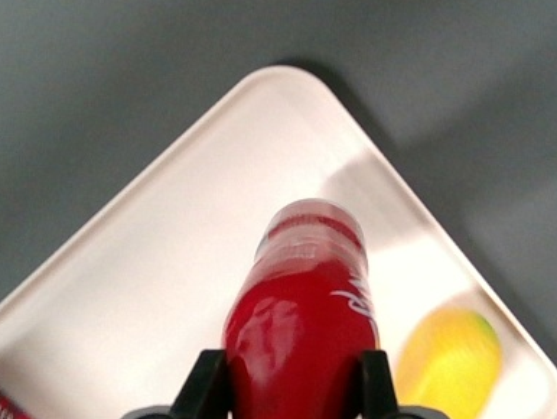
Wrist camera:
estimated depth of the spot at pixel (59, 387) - 380 millimeters
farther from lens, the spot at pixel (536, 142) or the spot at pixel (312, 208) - the spot at pixel (536, 142)
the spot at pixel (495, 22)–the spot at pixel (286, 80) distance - 109 millimeters
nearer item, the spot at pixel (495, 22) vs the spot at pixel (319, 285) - the spot at pixel (319, 285)
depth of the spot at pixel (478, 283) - 299 millimeters
